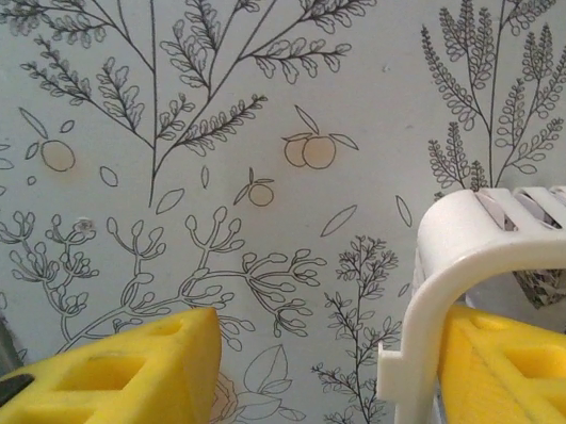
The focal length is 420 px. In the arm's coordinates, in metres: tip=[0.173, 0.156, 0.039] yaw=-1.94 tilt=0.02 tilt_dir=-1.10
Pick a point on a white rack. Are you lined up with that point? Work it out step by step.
White rack: pixel (484, 234)
Where the gripper would land: (322, 246)
Error right in the image ≈ 0.031 m
Error up in the image ≈ 0.026 m
Image right, in the arm's axes = (cos(yaw), sin(yaw)) = (cos(-1.94), sin(-1.94)) = (-0.361, -0.933)
Image up, in the arm's axes = (-sin(yaw), cos(yaw)) = (0.933, -0.361)
Move = error right × image right + error up × image up = 0.031 × (-0.361, -0.933) + 0.026 × (0.933, -0.361) = (0.013, -0.038) m
Target = tip + move = (0.173, 0.156) + (0.013, -0.038) = (0.186, 0.118) m
Distance to move = √(0.013² + (-0.038)²) = 0.040 m
Lined up (within 0.02 m)? 0.040 ≥ 0.02, so no
